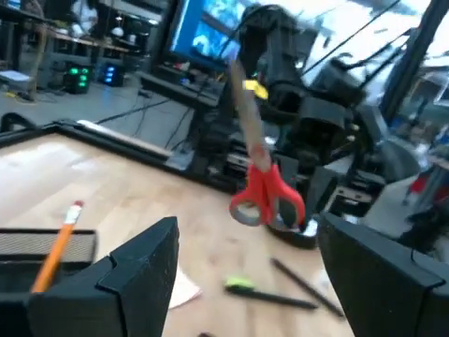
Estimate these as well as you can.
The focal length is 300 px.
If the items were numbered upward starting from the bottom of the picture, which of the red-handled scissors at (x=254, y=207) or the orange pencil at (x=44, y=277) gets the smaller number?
the orange pencil

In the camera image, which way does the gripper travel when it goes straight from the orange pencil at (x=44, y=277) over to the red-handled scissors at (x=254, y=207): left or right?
right

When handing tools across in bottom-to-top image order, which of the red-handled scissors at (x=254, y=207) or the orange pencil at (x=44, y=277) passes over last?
the red-handled scissors

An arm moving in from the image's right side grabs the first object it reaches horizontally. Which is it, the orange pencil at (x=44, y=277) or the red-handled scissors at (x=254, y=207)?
the red-handled scissors

